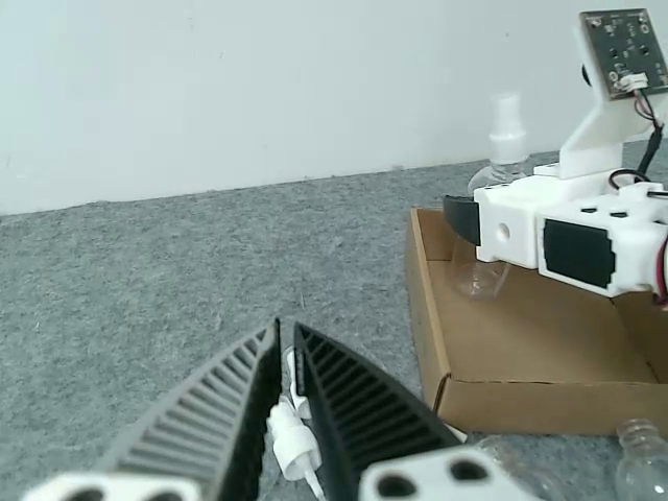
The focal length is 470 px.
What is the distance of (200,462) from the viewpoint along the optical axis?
0.261ft

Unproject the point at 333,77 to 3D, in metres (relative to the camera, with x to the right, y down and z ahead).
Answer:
(0.001, -0.163, 0.440)

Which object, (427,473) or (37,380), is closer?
(427,473)

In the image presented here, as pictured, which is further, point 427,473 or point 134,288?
point 134,288

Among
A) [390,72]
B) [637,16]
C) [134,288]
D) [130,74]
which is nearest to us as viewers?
[637,16]

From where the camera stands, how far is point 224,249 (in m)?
0.401

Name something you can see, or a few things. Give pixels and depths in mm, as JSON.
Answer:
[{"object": "box", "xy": [428, 303], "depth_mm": 281}, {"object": "bottle", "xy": [499, 157], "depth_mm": 291}]

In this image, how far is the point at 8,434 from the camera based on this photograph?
26.8 centimetres

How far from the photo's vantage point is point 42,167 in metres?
0.430

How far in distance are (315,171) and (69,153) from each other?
230 millimetres

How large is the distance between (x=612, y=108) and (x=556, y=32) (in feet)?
0.989

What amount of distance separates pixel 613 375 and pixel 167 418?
300 millimetres

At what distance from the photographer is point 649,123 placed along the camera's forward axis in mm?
231

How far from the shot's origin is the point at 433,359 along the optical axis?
0.259 meters

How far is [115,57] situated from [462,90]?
0.324 metres

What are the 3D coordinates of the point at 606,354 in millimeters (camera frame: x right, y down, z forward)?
(182, 68, 314)

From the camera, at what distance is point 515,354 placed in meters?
0.315

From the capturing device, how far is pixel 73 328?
332 millimetres
